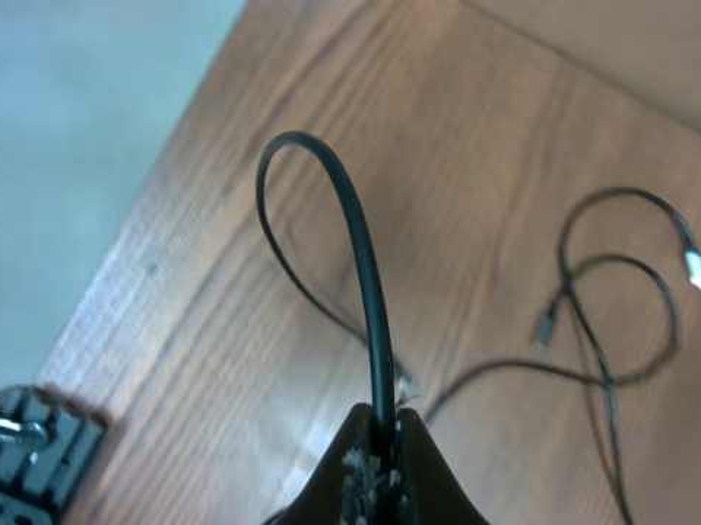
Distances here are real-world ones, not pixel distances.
The Euclidean distance from the point at column 221, row 239 to the point at column 335, row 429 measures 16 cm.
The camera is separated from the point at column 330, row 330 by 35 cm.
The point at column 221, row 239 has a depth from the camera of 35 cm.
